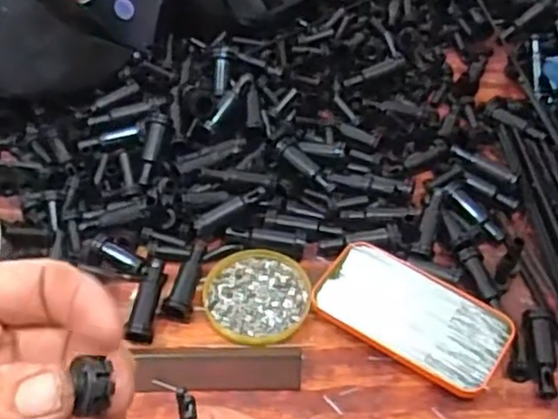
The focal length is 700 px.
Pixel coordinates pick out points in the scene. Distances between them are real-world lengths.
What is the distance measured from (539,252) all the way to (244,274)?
0.816 ft

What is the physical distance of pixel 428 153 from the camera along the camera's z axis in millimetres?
660

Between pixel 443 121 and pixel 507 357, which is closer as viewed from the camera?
pixel 507 357

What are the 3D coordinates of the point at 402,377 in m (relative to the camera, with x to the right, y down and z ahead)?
(0.092, 0.125, 0.520)

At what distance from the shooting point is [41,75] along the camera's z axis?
0.67m

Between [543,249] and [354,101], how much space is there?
0.23 metres

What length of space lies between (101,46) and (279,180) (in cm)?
23.8

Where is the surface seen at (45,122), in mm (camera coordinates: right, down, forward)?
(-224, -83, 670)

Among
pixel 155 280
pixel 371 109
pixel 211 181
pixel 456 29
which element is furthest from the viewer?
pixel 456 29

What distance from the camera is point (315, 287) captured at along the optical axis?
55.4 centimetres

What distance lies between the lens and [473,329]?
53.1cm

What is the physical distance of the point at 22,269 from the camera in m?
0.25

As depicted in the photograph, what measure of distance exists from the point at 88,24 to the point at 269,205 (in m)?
0.27

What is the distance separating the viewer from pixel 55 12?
65.9 centimetres

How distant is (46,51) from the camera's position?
663 millimetres

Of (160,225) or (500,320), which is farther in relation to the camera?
(160,225)

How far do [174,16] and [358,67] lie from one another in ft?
0.64

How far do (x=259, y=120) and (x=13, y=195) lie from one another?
9.20 inches

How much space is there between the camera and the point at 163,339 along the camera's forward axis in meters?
0.54

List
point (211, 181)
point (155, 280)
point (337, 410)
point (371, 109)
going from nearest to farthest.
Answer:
point (337, 410) < point (155, 280) < point (211, 181) < point (371, 109)

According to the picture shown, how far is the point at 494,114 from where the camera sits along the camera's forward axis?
693mm

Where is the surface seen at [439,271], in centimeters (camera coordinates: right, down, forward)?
(12.8, 5.0, 55.9)

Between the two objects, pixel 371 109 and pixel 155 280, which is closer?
pixel 155 280
